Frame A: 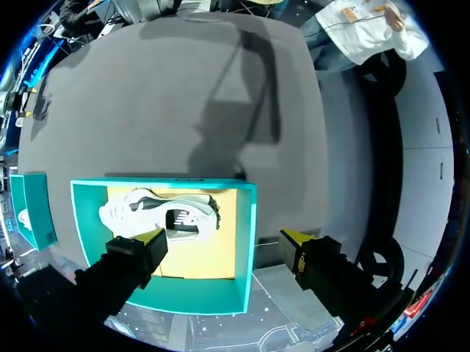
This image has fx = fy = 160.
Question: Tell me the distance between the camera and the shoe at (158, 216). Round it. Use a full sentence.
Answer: From where the picture was taken, the shoe at (158, 216) is about 25cm away.

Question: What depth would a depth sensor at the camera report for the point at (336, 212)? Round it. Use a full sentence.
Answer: The point at (336, 212) is at a depth of 43cm.

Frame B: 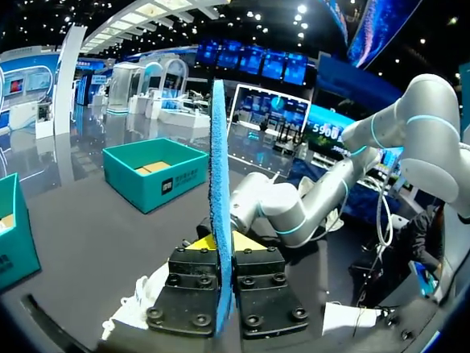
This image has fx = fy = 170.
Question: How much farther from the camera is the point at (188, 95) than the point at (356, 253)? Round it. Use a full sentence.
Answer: The extra depth of the point at (188, 95) over the point at (356, 253) is 377cm.

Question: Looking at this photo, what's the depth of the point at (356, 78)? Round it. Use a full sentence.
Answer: The estimated depth of the point at (356, 78) from the camera is 152cm.

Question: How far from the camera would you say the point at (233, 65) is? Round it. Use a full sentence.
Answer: Measured from the camera, the point at (233, 65) is 540cm away.

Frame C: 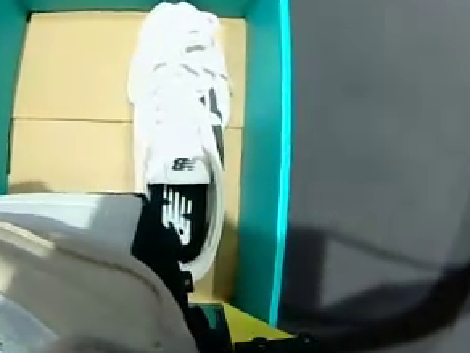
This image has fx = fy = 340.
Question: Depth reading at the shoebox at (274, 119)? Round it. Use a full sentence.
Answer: The picture puts the shoebox at (274, 119) at a depth of 28cm.

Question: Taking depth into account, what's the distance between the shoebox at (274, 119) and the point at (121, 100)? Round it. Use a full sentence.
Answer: A straight line from the shoebox at (274, 119) to the point at (121, 100) would be 19cm long.

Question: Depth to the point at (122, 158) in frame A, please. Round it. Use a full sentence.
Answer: Seen from the camera, the point at (122, 158) in frame A lies at a depth of 33cm.

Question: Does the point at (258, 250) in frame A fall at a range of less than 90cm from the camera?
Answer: yes

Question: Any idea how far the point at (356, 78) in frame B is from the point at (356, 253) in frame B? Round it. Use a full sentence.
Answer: The estimated distance from the point at (356, 253) in frame B to the point at (356, 78) in frame B is 222cm.

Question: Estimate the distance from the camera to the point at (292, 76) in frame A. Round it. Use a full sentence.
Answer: From where the picture was taken, the point at (292, 76) in frame A is about 38cm away.

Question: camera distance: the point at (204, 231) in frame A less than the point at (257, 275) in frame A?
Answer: yes

